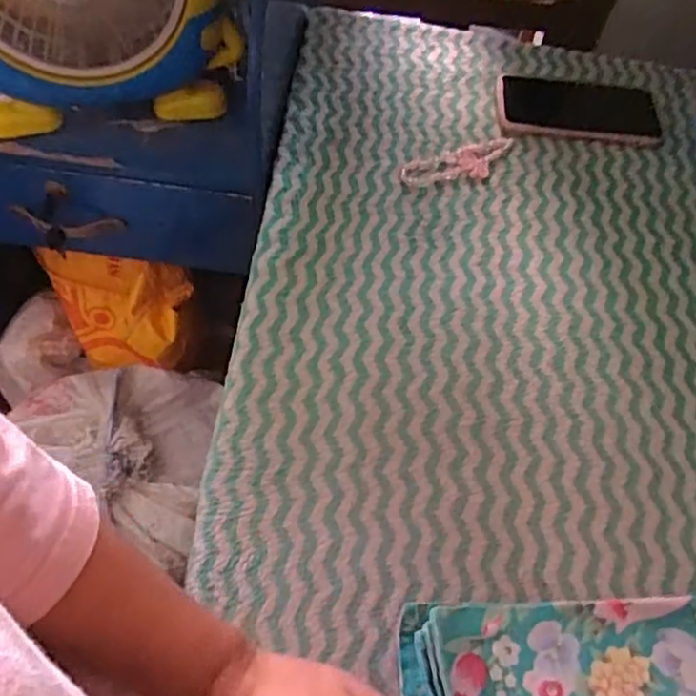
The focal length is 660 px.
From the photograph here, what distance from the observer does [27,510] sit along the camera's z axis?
316mm

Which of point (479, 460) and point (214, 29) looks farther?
point (214, 29)

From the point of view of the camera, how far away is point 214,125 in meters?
0.65

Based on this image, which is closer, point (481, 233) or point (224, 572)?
point (224, 572)

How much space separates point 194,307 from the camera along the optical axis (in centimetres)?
83.8

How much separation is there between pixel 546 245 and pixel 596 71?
0.846ft

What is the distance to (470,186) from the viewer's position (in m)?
0.63

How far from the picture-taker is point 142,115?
658 mm

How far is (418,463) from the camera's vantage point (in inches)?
19.27

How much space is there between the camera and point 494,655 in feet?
1.37

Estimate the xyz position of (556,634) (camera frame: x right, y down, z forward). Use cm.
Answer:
(13.4, 18.5, 42.6)

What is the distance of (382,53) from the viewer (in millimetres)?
710

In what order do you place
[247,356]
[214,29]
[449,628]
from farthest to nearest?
1. [214,29]
2. [247,356]
3. [449,628]

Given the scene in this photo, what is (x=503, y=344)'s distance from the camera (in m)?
0.54

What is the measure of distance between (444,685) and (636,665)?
0.432 ft

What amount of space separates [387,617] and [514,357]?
227 mm

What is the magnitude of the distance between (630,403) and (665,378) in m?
0.04

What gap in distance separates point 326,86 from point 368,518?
441 millimetres

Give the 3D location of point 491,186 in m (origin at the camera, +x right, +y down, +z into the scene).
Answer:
(0.136, -0.154, 0.629)

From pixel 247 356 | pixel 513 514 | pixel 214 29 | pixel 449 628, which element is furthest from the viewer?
pixel 214 29

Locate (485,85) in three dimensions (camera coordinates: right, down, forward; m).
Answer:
(0.146, -0.278, 0.699)

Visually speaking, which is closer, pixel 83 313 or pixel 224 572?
pixel 224 572

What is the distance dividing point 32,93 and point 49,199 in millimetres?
104
